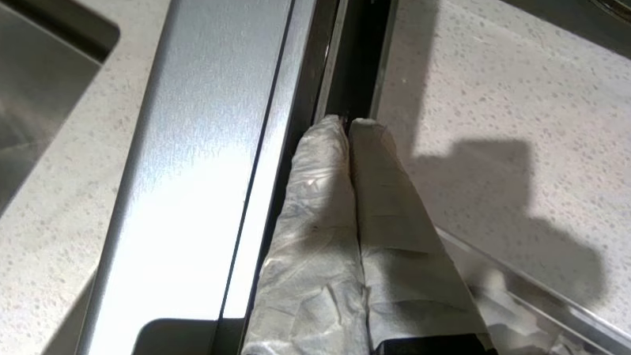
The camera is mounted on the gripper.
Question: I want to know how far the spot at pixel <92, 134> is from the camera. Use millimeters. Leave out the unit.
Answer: 426

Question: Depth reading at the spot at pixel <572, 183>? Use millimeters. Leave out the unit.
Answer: 372

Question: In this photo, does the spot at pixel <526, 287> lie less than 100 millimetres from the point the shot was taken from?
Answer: Nope.

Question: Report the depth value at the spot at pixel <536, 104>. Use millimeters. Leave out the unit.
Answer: 384

